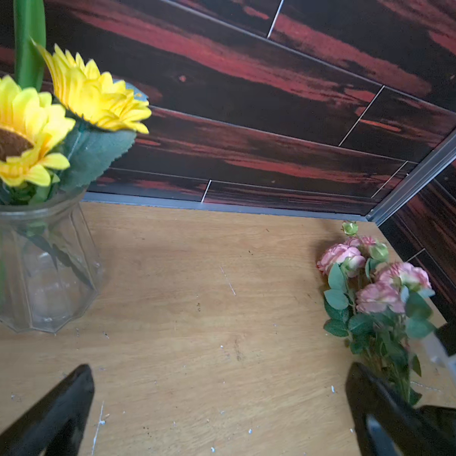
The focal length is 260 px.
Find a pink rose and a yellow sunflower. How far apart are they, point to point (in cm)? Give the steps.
Pink rose: at (379, 296), depth ≈ 39.7 cm
Yellow sunflower: at (2, 124), depth ≈ 15.5 cm
Offset in the image plane ≈ 41.5 cm
Depth offset = 39.7 - 15.5 = 24.2 cm
Straight-line distance = sqrt(offset in the image plane^2 + depth offset^2) = sqrt(41.5^2 + 24.2^2) = 48.0 cm
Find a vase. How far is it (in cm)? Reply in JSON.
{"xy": [24, 230], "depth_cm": 16.5}
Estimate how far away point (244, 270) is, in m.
0.426
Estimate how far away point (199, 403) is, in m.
0.287
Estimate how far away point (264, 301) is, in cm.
40.3
